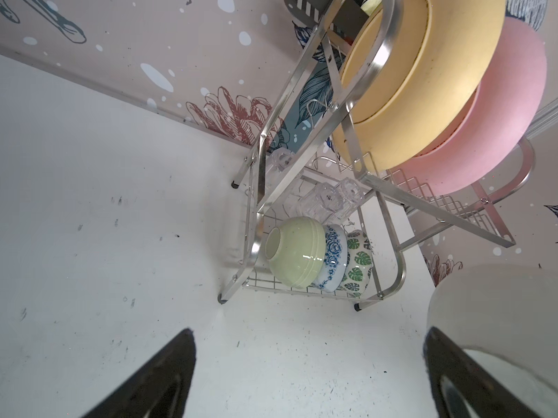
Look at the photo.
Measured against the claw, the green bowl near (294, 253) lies left.
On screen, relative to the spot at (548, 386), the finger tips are higher.
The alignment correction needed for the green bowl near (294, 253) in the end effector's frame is 17 mm left and 135 mm down.
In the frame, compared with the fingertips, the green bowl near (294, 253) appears higher.
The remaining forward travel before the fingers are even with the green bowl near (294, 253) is 225 mm.
